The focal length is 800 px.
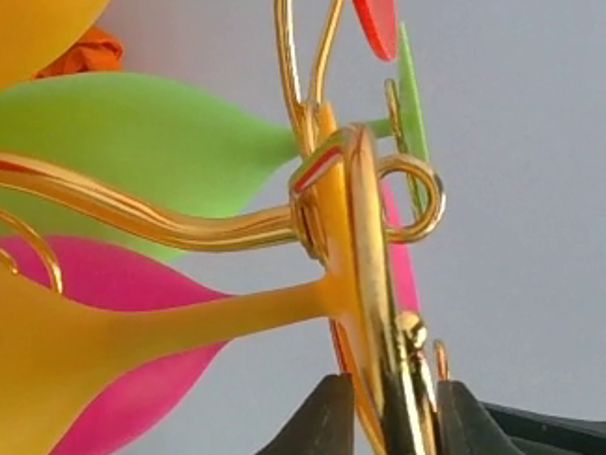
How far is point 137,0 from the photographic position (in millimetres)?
724

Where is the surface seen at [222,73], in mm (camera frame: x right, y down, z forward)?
(-66, -132, 721)

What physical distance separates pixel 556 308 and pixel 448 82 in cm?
22.1

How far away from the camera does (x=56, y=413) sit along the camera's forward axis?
162mm

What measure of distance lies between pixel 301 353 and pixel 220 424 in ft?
0.351

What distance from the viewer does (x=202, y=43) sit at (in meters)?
0.720

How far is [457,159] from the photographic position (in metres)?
0.695

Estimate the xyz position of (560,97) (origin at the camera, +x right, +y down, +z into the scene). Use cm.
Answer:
(22.1, -11.1, 67.2)

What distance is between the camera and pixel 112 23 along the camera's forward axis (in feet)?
2.397

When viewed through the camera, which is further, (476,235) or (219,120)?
(476,235)

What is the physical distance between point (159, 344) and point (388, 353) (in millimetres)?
55

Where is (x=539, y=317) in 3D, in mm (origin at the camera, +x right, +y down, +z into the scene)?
(215, 82, 700)

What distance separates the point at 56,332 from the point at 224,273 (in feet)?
1.918

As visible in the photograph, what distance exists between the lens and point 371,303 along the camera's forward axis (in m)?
0.126

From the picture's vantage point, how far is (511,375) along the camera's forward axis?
713 millimetres

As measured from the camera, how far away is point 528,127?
680 mm

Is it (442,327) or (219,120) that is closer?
(219,120)

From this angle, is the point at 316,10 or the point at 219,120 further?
the point at 316,10

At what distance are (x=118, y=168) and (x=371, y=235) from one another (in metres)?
0.190

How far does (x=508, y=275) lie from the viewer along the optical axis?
0.701 meters

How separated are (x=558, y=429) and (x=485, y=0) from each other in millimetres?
474
